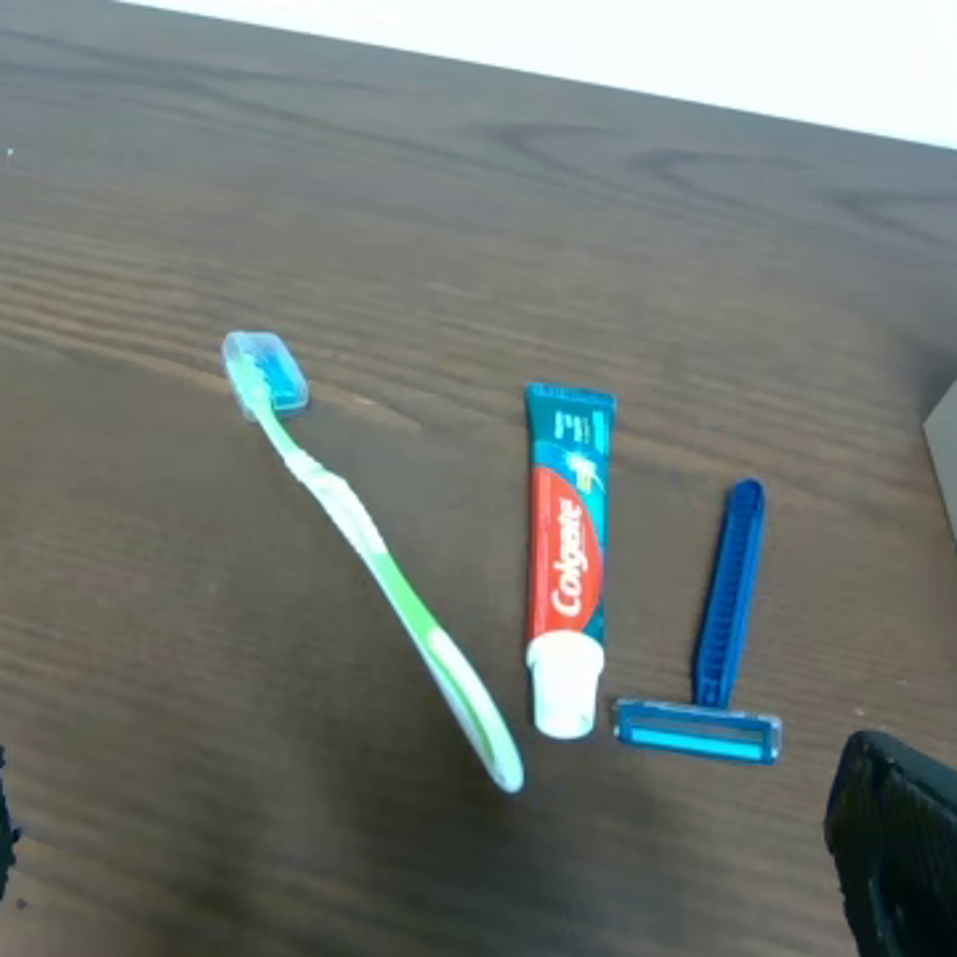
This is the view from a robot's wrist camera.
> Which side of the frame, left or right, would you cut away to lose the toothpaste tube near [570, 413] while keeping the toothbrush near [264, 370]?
Right.
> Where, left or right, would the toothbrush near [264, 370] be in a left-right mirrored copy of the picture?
Right.
